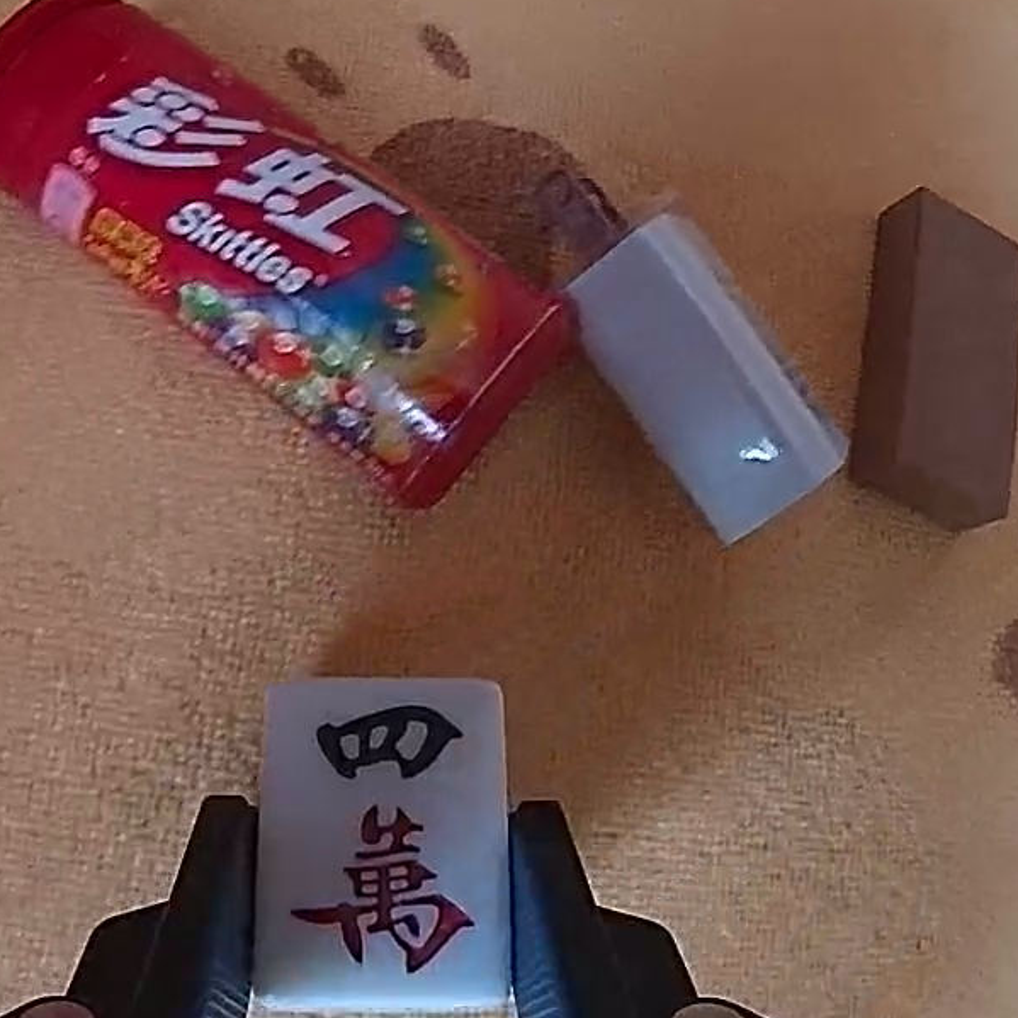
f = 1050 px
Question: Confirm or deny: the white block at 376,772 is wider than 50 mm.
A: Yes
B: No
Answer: B

